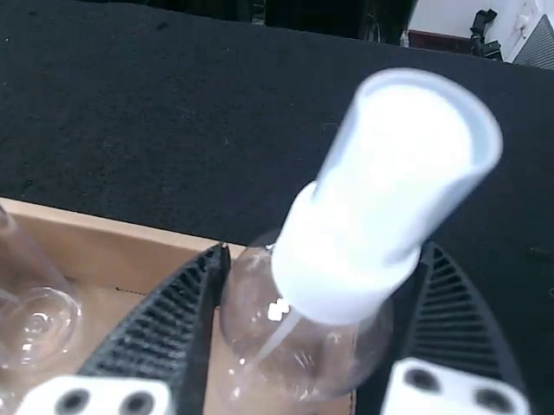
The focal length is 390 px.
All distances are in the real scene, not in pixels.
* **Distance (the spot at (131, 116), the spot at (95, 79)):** 2.2 inches
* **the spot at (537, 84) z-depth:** 12.6 inches
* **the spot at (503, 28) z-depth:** 59.4 inches
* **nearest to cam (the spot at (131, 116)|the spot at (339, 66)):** the spot at (131, 116)
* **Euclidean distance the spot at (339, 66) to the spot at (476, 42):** 62.0 inches
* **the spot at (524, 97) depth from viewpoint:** 12.2 inches
